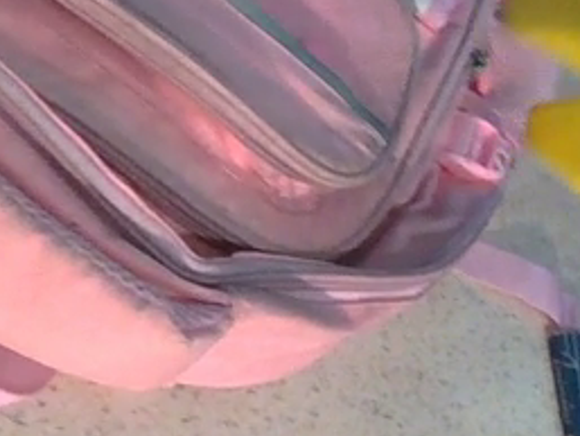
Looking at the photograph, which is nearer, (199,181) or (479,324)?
(199,181)

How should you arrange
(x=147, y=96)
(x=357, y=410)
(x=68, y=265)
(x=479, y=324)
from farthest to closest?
(x=479, y=324)
(x=357, y=410)
(x=147, y=96)
(x=68, y=265)

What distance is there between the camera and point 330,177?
0.327 metres

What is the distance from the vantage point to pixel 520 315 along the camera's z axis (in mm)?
470

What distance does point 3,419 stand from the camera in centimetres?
27.9

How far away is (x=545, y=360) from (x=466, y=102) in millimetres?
138

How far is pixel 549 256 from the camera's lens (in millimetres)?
506

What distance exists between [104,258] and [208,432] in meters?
0.110

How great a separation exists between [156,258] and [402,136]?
0.142 meters

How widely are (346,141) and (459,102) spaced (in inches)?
3.56

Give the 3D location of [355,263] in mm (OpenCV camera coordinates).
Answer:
(26, 18, 361)

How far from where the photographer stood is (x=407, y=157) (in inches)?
14.70

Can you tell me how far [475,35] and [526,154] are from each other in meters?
0.119

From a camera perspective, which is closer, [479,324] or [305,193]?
[305,193]

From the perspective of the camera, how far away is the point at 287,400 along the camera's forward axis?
35.5 cm

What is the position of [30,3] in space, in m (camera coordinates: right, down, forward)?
(-0.085, -0.070, 0.280)

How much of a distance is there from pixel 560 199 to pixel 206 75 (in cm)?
30.0

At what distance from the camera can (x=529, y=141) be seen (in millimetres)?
324

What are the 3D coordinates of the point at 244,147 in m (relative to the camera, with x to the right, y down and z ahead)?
(-0.016, -0.025, 0.309)

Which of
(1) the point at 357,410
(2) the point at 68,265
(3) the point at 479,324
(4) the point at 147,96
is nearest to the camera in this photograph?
(2) the point at 68,265

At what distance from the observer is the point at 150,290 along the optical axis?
0.818ft

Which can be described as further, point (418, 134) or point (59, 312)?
point (418, 134)

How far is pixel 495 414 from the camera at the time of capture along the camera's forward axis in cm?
42.8
